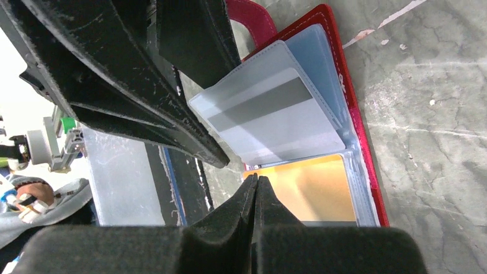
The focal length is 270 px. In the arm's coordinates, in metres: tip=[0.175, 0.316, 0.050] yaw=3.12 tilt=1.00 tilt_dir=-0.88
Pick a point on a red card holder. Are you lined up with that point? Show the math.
Red card holder: pixel (320, 15)
Going straight down, the gripper lands at: (287, 172)
Gap right in the image ≈ 0.016 m
Gap up in the image ≈ 0.089 m
Image right, in the arm's axes = (cos(yaw), sin(yaw)) = (cos(3.12), sin(3.12)) = (-1.000, 0.022)
Image up, in the arm's axes = (-sin(yaw), cos(yaw)) = (-0.022, -1.000)
Move = gap right × image right + gap up × image up = 0.016 × (-1.000, 0.022) + 0.089 × (-0.022, -1.000) = (-0.018, -0.089) m
New position = tip + move = (0.175, 0.316) + (-0.018, -0.089) = (0.157, 0.227) m
Length of the move = √((-0.018)² + (-0.089)²) = 0.091 m
Lined up (within 0.02 m)? 0.091 ≥ 0.02, so no
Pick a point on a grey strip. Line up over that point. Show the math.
Grey strip: pixel (291, 93)
Going straight down, the gripper lands at: (287, 172)
Gap right in the image ≈ 0.015 m
Gap up in the image ≈ 0.048 m
Image right, in the arm's axes = (cos(yaw), sin(yaw)) = (cos(3.12), sin(3.12)) = (-1.000, 0.022)
Image up, in the arm's axes = (-sin(yaw), cos(yaw)) = (-0.022, -1.000)
Move = gap right × image right + gap up × image up = 0.015 × (-1.000, 0.022) + 0.048 × (-0.022, -1.000) = (-0.016, -0.048) m
New position = tip + move = (0.175, 0.316) + (-0.016, -0.048) = (0.159, 0.268) m
Length of the move = √((-0.016)² + (-0.048)²) = 0.051 m
Lined up before moving (within 0.02 m)? 0.051 ≥ 0.02, so no
